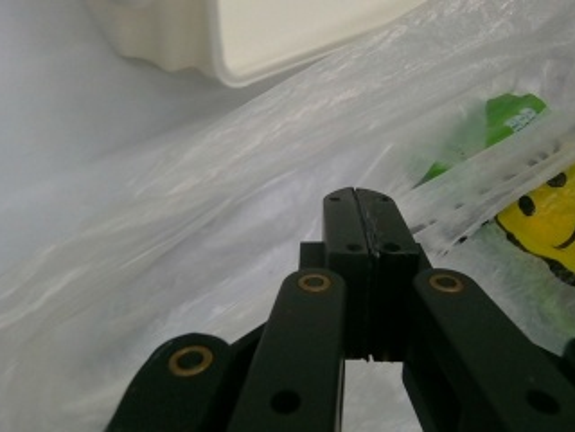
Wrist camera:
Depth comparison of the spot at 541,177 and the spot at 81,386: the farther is the spot at 541,177.
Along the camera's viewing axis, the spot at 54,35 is 18.6 cm out.
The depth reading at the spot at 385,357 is 8.3 cm.
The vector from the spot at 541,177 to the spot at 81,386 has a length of 23.6 cm.
